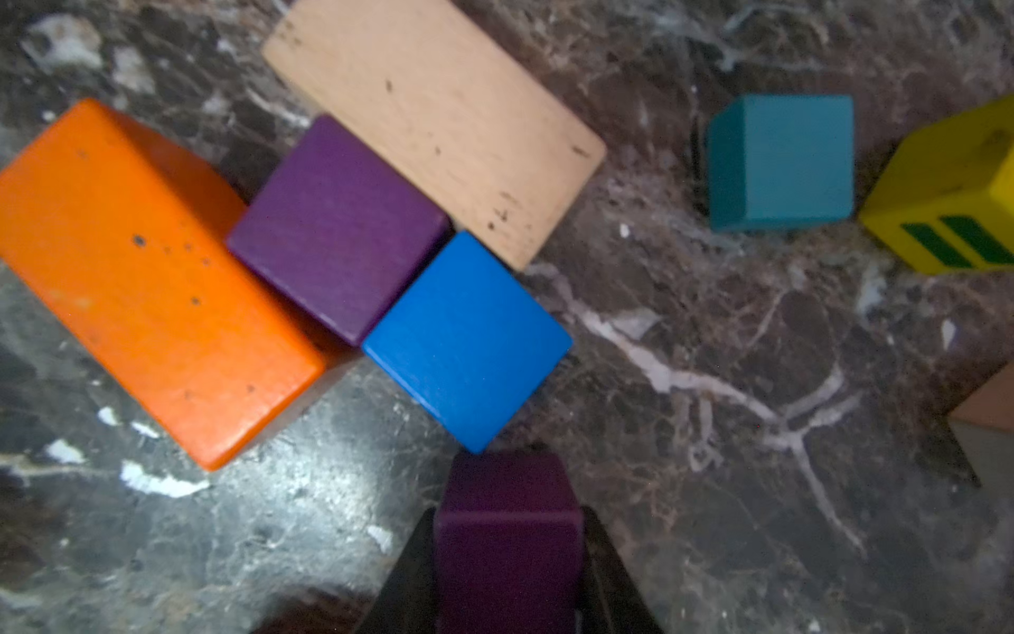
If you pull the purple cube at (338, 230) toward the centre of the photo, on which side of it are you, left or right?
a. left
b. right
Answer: b
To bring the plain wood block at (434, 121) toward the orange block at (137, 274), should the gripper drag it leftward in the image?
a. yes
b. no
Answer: a
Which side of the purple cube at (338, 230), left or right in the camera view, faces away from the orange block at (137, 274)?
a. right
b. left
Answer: a
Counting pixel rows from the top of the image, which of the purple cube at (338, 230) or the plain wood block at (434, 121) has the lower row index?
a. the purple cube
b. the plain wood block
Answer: b
